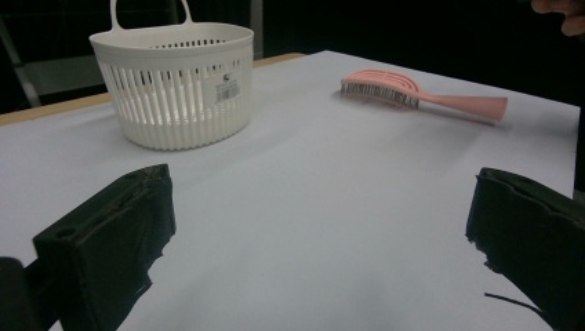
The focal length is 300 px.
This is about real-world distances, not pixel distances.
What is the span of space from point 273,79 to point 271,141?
23.2 centimetres

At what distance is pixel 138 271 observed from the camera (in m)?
0.071

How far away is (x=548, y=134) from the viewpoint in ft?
1.262

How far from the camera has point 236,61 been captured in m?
0.295

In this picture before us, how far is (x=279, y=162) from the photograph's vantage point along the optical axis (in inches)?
11.76

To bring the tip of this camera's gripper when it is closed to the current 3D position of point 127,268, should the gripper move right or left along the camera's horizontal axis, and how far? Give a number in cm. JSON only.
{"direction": "left", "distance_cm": 4.7}

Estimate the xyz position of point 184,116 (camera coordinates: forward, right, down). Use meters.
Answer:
(0.284, -0.103, -0.047)

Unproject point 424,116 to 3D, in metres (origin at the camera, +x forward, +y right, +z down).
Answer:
(0.417, 0.184, -0.069)

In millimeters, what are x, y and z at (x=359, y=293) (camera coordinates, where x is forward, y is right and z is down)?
(180, 40, 77)

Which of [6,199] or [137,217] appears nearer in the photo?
[137,217]

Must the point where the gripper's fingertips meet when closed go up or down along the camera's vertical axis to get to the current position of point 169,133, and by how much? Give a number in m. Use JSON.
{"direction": "up", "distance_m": 0.039}

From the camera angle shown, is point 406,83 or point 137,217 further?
point 406,83

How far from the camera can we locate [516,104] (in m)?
0.477

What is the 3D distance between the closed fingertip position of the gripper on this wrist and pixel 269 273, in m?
0.098

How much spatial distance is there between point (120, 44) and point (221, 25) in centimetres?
12.0

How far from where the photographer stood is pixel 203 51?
262mm

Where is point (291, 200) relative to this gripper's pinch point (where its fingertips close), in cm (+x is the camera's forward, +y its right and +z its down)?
(13.5, -1.0, 2.1)

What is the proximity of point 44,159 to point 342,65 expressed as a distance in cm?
52.7

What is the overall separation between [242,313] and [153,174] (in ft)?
0.384

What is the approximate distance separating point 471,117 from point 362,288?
345mm

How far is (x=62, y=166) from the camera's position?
27.4 cm

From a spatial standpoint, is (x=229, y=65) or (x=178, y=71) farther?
(x=229, y=65)

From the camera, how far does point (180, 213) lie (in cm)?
23.0

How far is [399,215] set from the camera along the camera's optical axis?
0.786 ft

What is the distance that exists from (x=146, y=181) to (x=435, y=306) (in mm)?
174

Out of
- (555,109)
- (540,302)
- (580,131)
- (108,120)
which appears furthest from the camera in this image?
(555,109)

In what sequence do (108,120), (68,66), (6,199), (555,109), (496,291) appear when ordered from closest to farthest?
1. (496,291)
2. (6,199)
3. (108,120)
4. (555,109)
5. (68,66)
